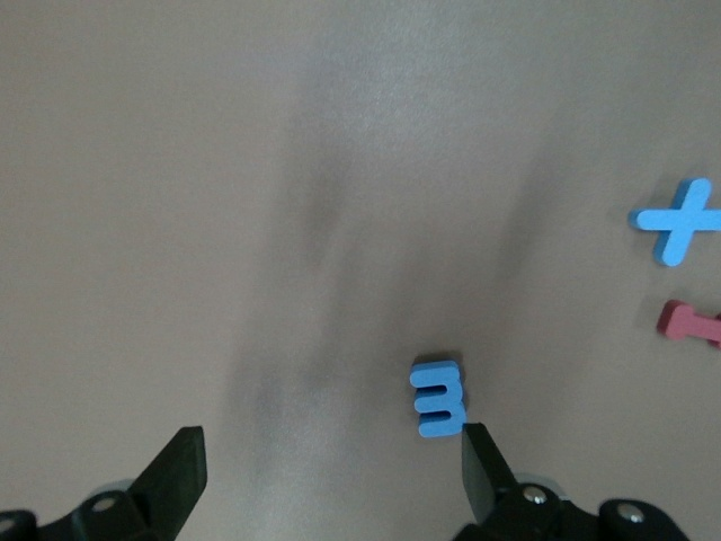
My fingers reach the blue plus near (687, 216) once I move 14.9cm to the right, 8.0cm up and 2.8cm forward.
